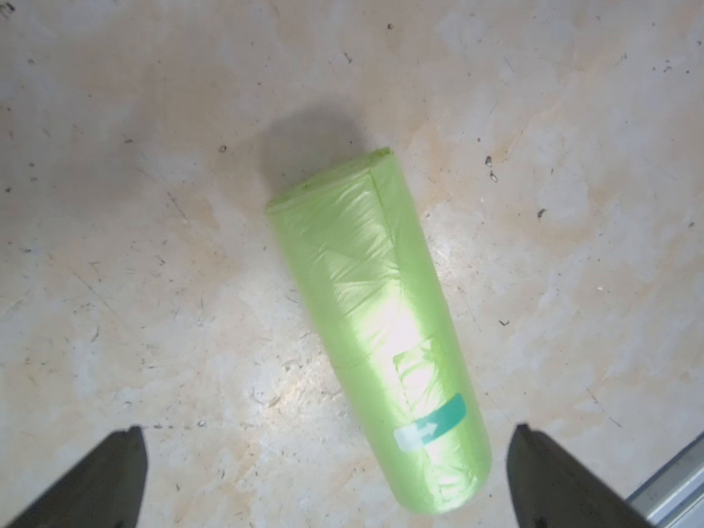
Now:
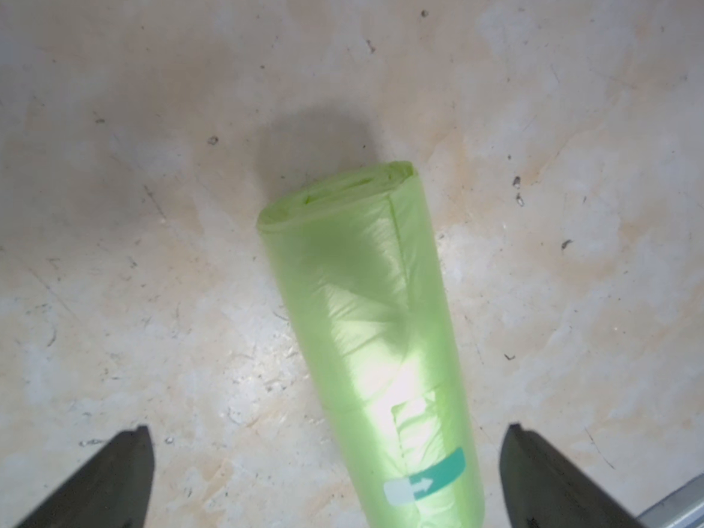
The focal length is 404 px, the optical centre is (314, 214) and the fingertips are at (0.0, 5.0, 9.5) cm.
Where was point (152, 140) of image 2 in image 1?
[172, 153]
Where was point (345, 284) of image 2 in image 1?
[341, 249]
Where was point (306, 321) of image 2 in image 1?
[311, 287]
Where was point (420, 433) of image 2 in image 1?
[420, 379]
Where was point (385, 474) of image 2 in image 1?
[393, 421]
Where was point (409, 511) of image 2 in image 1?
[419, 455]
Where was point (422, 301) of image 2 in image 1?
[409, 261]
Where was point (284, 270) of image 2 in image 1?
[289, 246]
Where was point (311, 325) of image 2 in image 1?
[315, 290]
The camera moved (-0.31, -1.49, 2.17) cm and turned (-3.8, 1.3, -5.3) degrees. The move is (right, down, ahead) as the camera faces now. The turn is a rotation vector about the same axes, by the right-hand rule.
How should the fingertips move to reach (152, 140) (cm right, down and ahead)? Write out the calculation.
Match in image 1: (172, 153)
Lens distortion: small
With the camera's turn undone = (172, 153) rotated by (3.8, -1.3, 5.3) degrees = (167, 111)
Parallax in y = 111 - 140 = -29 px
Pixels from centre = 111 - 214 = -103 px
Depth = (focal length × move down - pixels from centre × move ahead) / parallax = (404 × (-1.49) - (-103) × 2.17) / (-29) = (-601.96 - (-223.51)) / (-29) = -378.45 / (-29) = 13.0 cm
Right of the camera ≈ -5.2 cm
Down from the camera ≈ -2.2 cm
From the fingertips = (right, down, depth) - fingertips = (-5.2, -2.2, 13.0) - (0.0, 5.0, 9.5) = (-5.2, -7.2, 3.5) cm
Between the fingers? no
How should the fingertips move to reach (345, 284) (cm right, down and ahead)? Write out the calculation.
Match in image 1: (341, 249)
Lens distortion: small
With the camera's turn undone = (341, 249) rotated by (3.8, -1.3, 5.3) degrees = (330, 224)
Parallax in y = 224 - 284 = -60 px
Pixels from centre = 224 - 214 = 10 px
Depth = (focal length × move down - pixels from centre × move ahead) / parallax = (404 × (-1.49) - 10 × 2.17) / (-60) = (-601.96 - 21.7) / (-60) = -623.66 / (-60) = 10.4 cm
Right of the camera = (x - centre x) × depth / focal length = (345 - 314) × 10.4 / 404 = 0.8 cm
Down from the camera = (y - centre y) × depth / focal length = (284 - 214) × 10.4 / 404 = 1.8 cm
From the fingertips = (right, down, depth) - fingertips = (0.8, 1.8, 10.4) - (0.0, 5.0, 9.5) = (0.8, -3.2, 0.9) cm
Between the fingers? no
